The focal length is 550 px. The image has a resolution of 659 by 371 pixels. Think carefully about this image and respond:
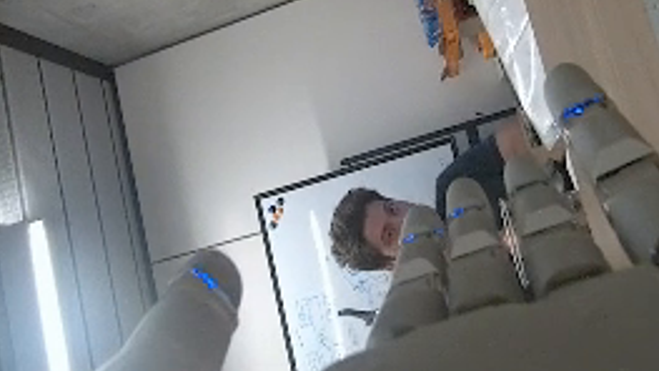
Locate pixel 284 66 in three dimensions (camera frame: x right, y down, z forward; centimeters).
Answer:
(-19.4, -47.2, 236.8)

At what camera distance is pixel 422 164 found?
77.97 inches

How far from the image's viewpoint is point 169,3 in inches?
85.80

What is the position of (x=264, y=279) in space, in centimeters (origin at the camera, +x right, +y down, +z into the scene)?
(-27.2, 35.7, 233.2)

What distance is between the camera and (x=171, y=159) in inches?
96.52

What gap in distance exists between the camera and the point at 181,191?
2.431 m

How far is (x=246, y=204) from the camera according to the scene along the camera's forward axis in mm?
2365

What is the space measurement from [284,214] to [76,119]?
0.950m

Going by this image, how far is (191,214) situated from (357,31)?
101.0 centimetres

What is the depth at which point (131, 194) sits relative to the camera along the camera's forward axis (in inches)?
97.19

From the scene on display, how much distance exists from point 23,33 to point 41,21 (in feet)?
0.368

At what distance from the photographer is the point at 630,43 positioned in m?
0.275

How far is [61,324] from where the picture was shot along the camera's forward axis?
5.788ft

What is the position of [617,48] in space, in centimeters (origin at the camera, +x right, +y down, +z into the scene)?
(15.3, -6.7, 29.3)

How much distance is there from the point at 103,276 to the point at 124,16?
945mm

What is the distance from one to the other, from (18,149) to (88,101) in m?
0.477

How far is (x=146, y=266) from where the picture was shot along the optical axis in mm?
2446

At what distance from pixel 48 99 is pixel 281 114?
90.9 cm
